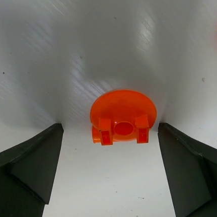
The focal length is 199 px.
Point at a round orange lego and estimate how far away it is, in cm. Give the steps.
Pixel: (123, 116)
Edges: (90, 118), (156, 115)
Apparent size = √((156 − 90)² + (118 − 115)²) = 66 px
True size ≈ 4.7 cm
Distance from the camera = focal length × true size / apparent size = 199 × 4.7 / 66 = 14.2 cm
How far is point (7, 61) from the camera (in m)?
0.114
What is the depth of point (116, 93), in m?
0.128
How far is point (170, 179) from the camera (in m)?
0.120
